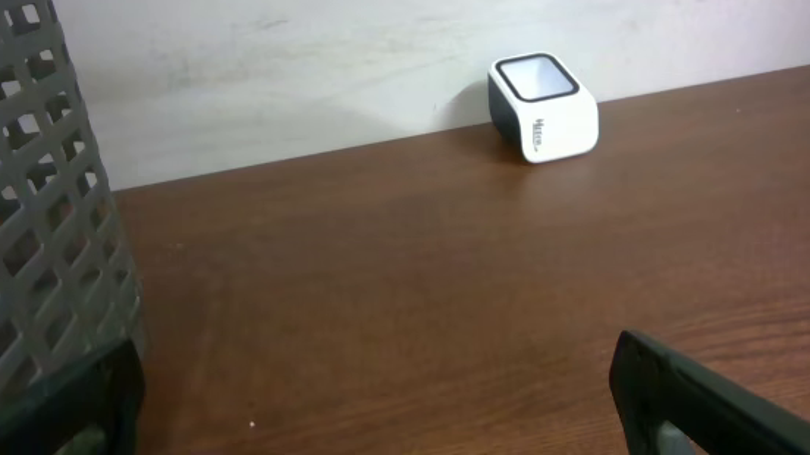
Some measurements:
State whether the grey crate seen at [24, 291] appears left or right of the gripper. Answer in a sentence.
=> For alignment with the grey crate, the direction of travel is left.
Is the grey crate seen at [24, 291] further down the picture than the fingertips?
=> No.
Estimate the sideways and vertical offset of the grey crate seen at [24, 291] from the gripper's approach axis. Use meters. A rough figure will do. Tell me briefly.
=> You'd move 0.16m to the left and 0.07m down.
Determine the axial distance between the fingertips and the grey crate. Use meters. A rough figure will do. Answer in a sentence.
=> Ignoring sideways offset, the grey crate is ahead of the fingertips along the gripper's axis by 0.11m.
